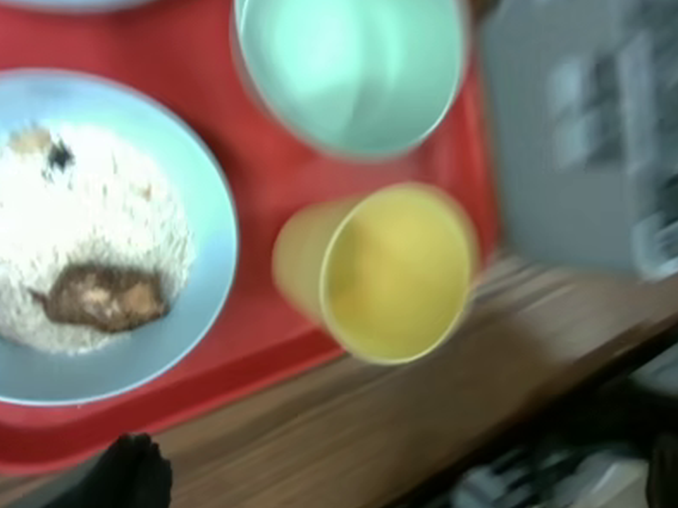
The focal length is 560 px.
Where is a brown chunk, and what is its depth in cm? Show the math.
Location: (107, 298)
Edges: (97, 327), (105, 265)
Span in the image = sqrt((105 - 97)^2 + (327 - 265)^2) = 63 px
Actual span ≈ 2.6 cm
Depth = focal length * actual span / span in the image = 560 * 2.6 / 63 = 23.1 cm
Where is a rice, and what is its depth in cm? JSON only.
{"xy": [26, 217], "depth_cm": 22.8}
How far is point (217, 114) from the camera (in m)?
0.269
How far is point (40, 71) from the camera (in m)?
0.228
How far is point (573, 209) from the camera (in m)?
0.340
